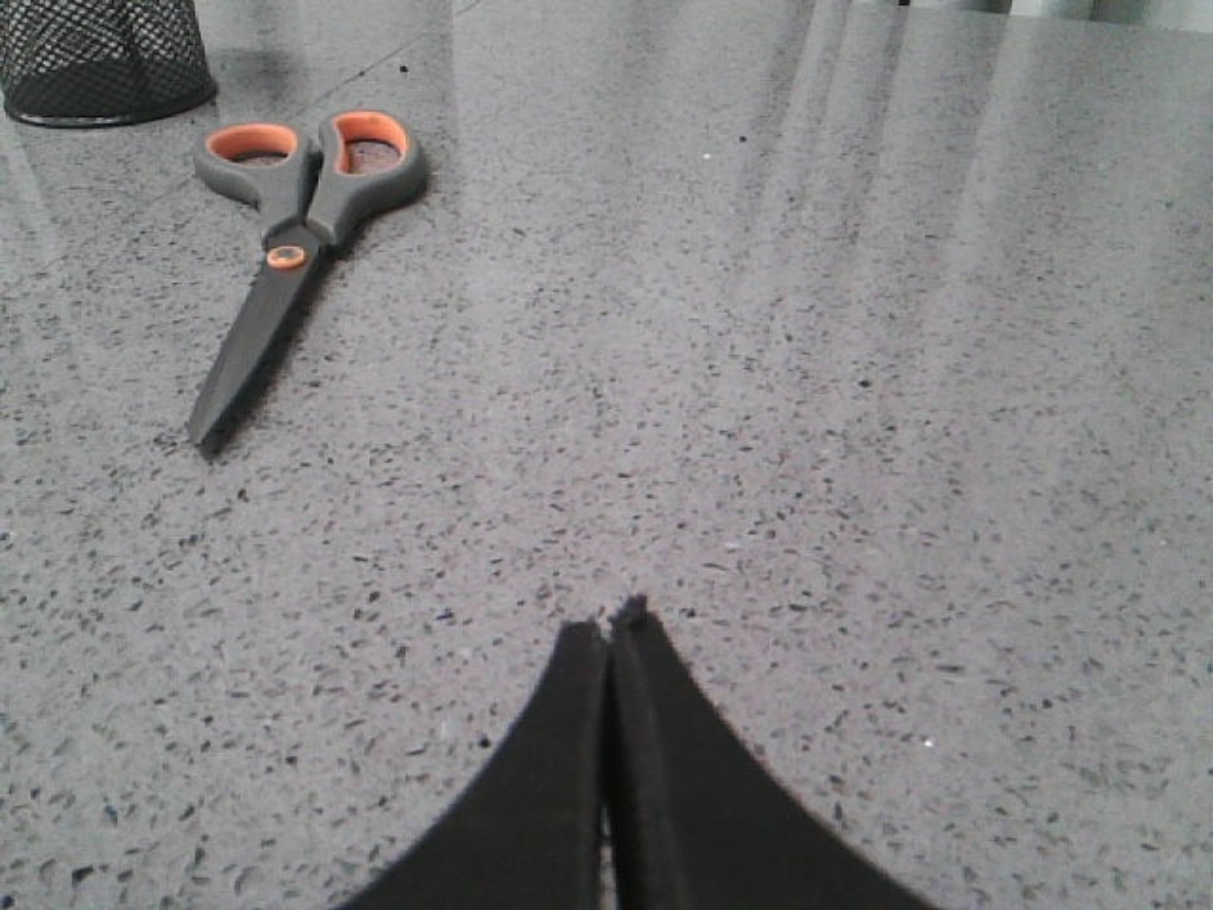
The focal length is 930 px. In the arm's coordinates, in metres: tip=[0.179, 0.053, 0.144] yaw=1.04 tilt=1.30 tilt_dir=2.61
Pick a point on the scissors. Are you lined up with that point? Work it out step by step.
Scissors: pixel (289, 237)
Going straight down, the gripper lands at: (621, 850)
Gap right in the picture ≈ -0.096 m
Gap up in the picture ≈ 0.189 m
Picture right, in the arm's axes = (cos(yaw), sin(yaw)) = (cos(1.04), sin(1.04)) = (0.506, 0.862)
Picture up, in the arm's axes = (-sin(yaw), cos(yaw)) = (-0.862, 0.506)
Move = gap right × picture right + gap up × picture up = -0.096 × (0.506, 0.862) + 0.189 × (-0.862, 0.506) = (-0.211, 0.013) m
Goal = tip + move = (0.179, 0.053) + (-0.211, 0.013) = (-0.032, 0.066) m
Distance to move = √((-0.211)² + 0.013²) = 0.211 m
Lined up (within 0.02 m)? 0.211 ≥ 0.02, so no
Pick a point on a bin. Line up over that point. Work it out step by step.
Bin: pixel (105, 57)
Going straight down, the gripper lands at: (621, 850)
Gap right in the picture ≈ -0.192 m
Gap up in the picture ≈ 0.306 m
Picture right, in the arm's axes = (cos(yaw), sin(yaw)) = (cos(1.04), sin(1.04)) = (0.506, 0.862)
Picture up, in the arm's axes = (-sin(yaw), cos(yaw)) = (-0.862, 0.506)
Move = gap right × picture right + gap up × picture up = -0.192 × (0.506, 0.862) + 0.306 × (-0.862, 0.506) = (-0.361, -0.011) m
Goal = tip + move = (0.179, 0.053) + (-0.361, -0.011) = (-0.182, 0.042) m
Distance to move = √((-0.361)² + (-0.011)²) = 0.361 m
Lined up before moving (within 0.02 m)? 0.361 ≥ 0.02, so no
